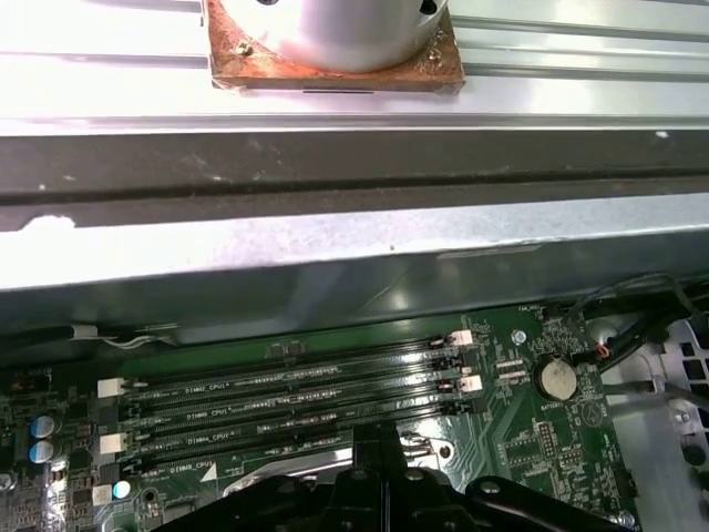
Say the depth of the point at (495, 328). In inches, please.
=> Maybe 8.9 inches.
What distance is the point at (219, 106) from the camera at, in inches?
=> About 9.5 inches.
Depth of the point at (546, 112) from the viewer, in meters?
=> The point at (546, 112) sits about 0.295 meters away.
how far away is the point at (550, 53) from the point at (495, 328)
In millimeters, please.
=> Estimated: 214 millimeters.
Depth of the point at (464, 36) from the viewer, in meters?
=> It's about 0.298 meters away.
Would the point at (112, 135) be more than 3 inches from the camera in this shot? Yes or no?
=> no
